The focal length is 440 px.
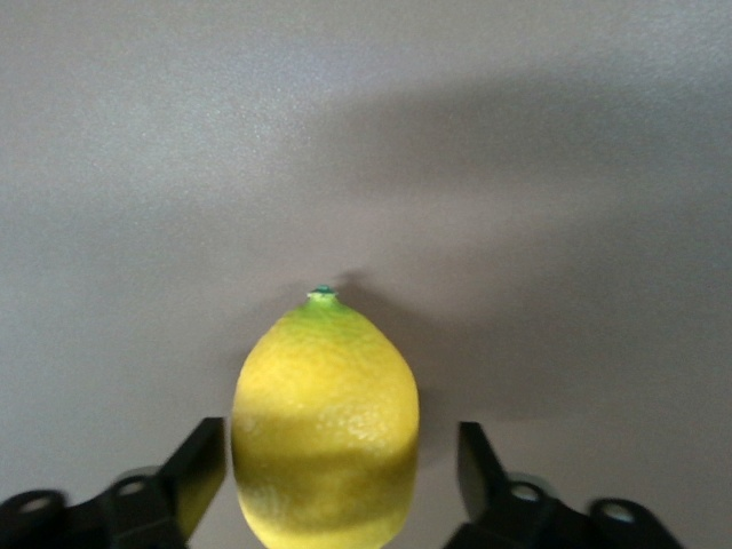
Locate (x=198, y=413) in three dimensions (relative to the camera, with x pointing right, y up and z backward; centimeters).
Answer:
(-7.3, -5.7, -18.8)

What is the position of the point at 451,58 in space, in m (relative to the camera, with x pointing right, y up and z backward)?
(0.026, 0.069, -0.139)

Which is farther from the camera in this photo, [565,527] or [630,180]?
[630,180]

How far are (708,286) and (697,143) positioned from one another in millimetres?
50

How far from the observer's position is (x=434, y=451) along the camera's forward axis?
185 mm

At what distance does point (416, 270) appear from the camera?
6.33 inches

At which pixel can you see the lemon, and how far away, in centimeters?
(326, 418), 11.7 centimeters

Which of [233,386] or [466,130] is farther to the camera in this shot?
[233,386]

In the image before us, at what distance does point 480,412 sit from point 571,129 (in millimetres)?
109

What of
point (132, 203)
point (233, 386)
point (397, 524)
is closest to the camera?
point (397, 524)

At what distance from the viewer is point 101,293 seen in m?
0.17

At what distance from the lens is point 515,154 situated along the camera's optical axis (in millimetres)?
146

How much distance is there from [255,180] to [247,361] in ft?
0.21

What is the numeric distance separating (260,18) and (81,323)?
0.14 m

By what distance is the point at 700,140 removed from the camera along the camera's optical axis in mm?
140

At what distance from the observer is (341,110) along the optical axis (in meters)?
0.15

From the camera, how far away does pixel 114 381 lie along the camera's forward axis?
18.6cm

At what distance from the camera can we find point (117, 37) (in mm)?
144
